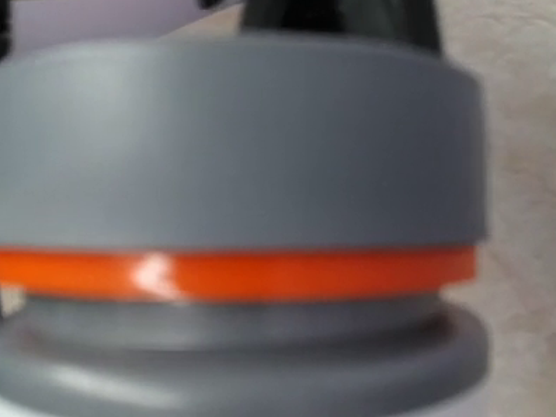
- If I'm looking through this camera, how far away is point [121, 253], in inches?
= 1.9
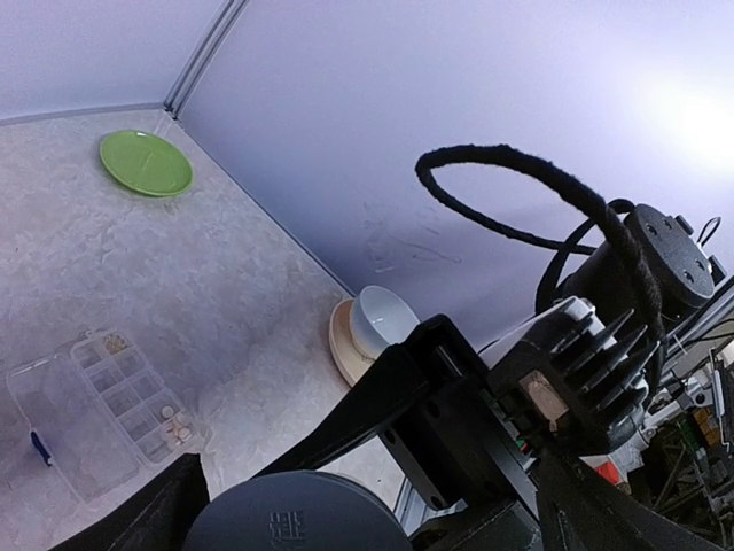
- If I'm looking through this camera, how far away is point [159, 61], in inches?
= 23.5
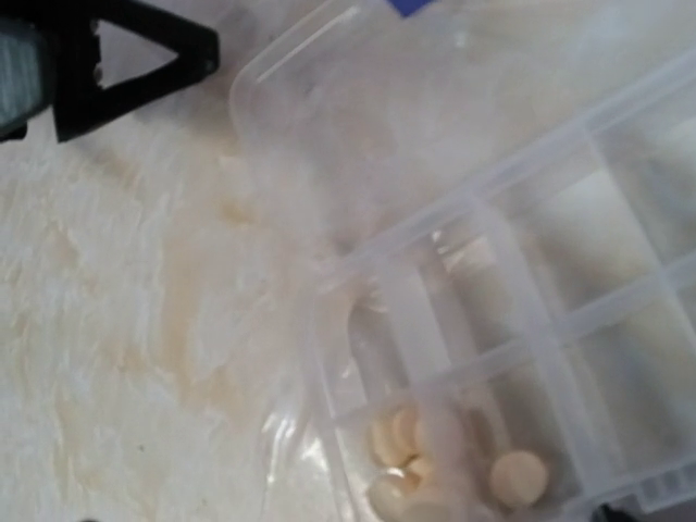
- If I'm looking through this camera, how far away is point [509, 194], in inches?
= 4.9
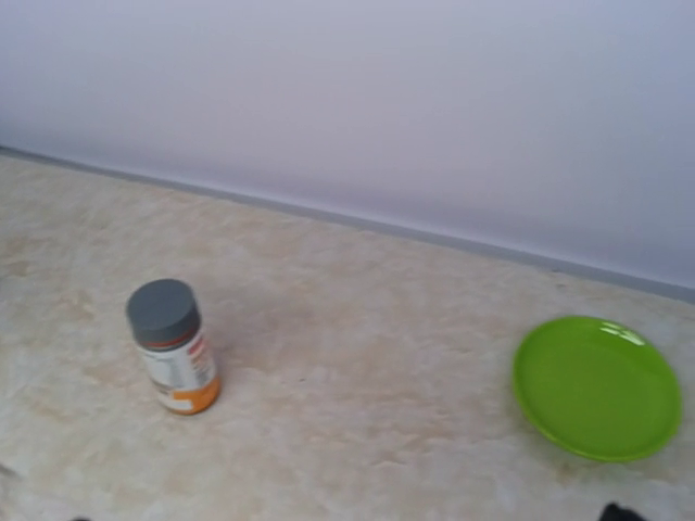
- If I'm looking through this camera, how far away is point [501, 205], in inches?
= 23.1
